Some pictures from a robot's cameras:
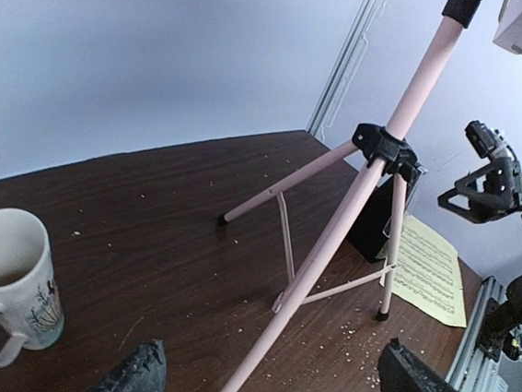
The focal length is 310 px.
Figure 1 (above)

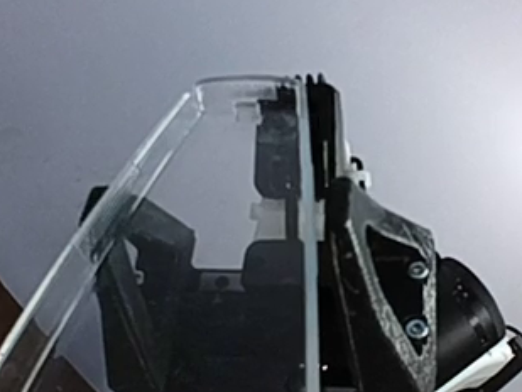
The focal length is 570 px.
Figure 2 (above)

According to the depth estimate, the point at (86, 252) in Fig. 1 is 0.38 m from the camera.
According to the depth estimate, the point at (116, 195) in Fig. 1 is 0.49 m from the camera.
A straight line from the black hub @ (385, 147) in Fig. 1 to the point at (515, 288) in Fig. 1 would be 0.52 m long.
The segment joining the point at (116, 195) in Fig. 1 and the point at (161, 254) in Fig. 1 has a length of 0.15 m.
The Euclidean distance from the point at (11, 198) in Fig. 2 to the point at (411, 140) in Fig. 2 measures 0.52 m.
